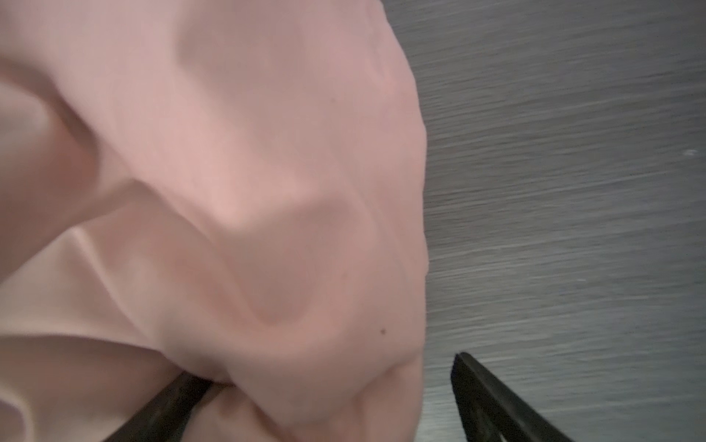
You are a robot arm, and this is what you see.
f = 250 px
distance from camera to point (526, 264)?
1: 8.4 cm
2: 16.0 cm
2
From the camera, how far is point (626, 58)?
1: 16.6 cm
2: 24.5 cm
1
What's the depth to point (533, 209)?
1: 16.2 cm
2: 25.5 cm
1
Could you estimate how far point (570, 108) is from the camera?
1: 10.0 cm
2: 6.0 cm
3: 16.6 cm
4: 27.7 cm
3
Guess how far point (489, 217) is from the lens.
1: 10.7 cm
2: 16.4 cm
2
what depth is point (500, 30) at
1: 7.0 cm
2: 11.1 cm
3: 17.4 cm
3
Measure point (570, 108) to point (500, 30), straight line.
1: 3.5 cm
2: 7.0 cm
2
